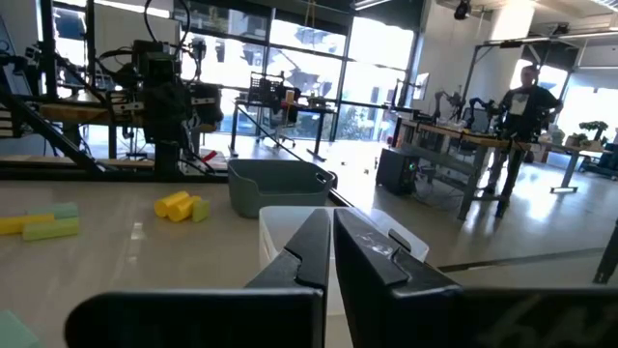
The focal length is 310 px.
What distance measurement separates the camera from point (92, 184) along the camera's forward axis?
634 millimetres

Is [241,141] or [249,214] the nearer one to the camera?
[249,214]

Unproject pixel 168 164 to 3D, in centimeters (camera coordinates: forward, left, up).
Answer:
(70.0, 30.9, 1.4)

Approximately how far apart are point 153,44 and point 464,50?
4.52 meters

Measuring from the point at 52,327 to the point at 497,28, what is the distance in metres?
5.10

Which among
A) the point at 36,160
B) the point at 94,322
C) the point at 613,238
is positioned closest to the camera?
the point at 94,322

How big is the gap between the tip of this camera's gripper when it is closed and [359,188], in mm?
3532

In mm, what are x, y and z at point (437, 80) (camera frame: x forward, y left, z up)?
(4219, -1760, 1213)

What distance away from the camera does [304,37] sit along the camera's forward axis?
4261mm

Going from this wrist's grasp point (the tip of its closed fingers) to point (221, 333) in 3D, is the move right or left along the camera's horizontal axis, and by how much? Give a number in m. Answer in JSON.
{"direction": "left", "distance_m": 0.020}

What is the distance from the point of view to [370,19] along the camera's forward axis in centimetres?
441.4

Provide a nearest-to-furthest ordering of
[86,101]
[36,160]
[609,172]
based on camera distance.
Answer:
1. [36,160]
2. [86,101]
3. [609,172]

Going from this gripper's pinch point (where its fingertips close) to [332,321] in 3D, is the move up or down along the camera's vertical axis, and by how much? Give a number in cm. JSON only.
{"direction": "down", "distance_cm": 15.0}

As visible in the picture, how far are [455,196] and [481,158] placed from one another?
59.2 cm

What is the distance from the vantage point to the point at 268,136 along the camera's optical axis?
169.12 inches

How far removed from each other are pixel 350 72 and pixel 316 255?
15.455 feet

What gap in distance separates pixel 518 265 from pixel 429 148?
70.04 inches

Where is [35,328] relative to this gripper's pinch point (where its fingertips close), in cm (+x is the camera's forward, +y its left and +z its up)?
(18.0, 26.2, -12.7)

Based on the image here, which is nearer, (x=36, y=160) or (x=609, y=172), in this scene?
(x=36, y=160)

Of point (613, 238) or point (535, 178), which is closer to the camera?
point (613, 238)

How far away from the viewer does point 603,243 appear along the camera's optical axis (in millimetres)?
2876

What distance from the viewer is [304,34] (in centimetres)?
425.0

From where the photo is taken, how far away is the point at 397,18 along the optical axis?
14.758ft

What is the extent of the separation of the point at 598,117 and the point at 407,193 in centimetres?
324.4

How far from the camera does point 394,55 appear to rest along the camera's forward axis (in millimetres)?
4606

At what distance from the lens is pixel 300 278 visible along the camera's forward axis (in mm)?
61

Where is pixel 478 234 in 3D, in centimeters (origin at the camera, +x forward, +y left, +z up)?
(275.1, -150.7, -55.7)
